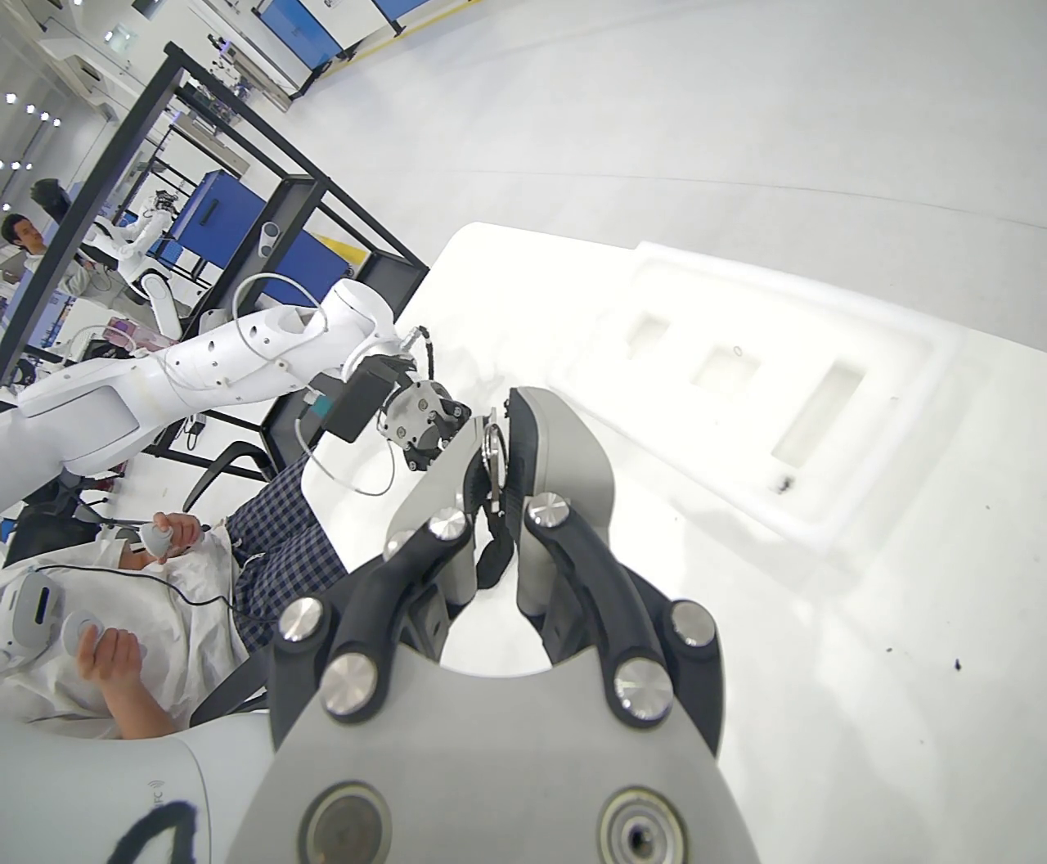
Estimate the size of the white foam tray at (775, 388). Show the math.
Physical size ≈ 30.2 cm
Edges: (627, 277), (897, 448)
Apparent size = √((897 − 627)² + (448 − 277)²) = 320 px
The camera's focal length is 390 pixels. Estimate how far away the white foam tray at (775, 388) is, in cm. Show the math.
Depth = focal length × physical size / apparent size = 390 × 30.2 / 320 = 36.8 cm
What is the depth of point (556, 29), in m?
2.012
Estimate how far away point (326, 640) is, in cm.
6.6
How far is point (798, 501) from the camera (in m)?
0.296
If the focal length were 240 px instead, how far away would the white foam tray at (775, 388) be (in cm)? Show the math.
Depth = focal length × physical size / apparent size = 240 × 30.2 / 320 = 22.6 cm
